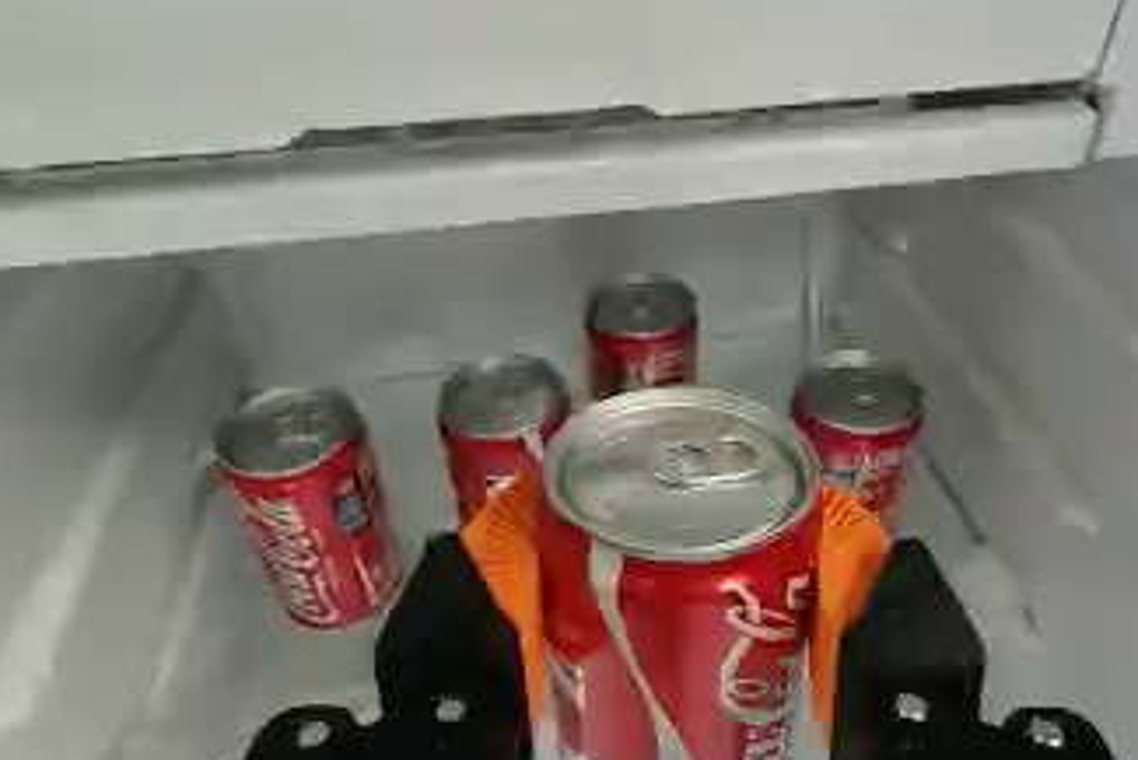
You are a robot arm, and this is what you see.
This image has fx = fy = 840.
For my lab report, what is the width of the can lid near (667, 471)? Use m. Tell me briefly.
The can lid near (667, 471) measures 0.051m across.

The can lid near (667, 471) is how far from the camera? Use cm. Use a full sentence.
From the lens, the can lid near (667, 471) is about 16.1cm away.

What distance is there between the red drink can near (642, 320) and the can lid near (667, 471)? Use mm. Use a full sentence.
The straight-line distance between the red drink can near (642, 320) and the can lid near (667, 471) is 251mm.

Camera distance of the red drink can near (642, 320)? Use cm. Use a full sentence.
From the lens, the red drink can near (642, 320) is about 40.8cm away.

